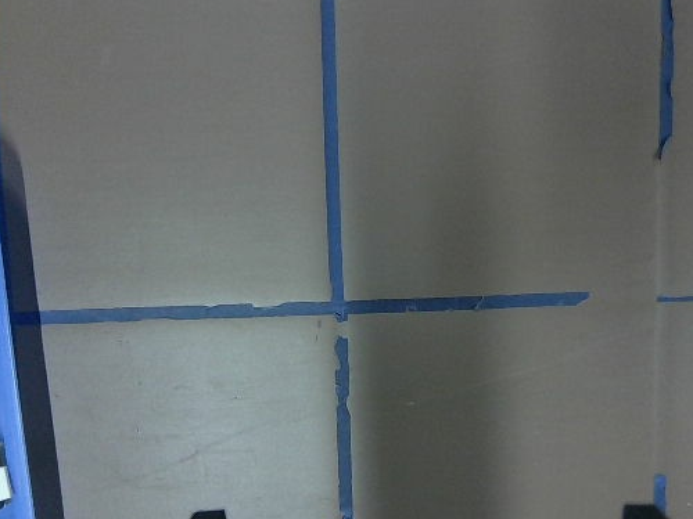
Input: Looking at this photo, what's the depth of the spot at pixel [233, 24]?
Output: 464 mm
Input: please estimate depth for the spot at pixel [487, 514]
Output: 475 mm
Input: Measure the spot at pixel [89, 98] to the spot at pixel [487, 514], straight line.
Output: 420 mm
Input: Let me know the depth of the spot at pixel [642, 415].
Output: 472 mm
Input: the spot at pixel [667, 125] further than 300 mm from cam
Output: yes
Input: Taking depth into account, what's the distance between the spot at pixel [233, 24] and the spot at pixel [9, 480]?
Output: 354 mm
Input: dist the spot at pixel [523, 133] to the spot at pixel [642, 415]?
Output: 230 mm
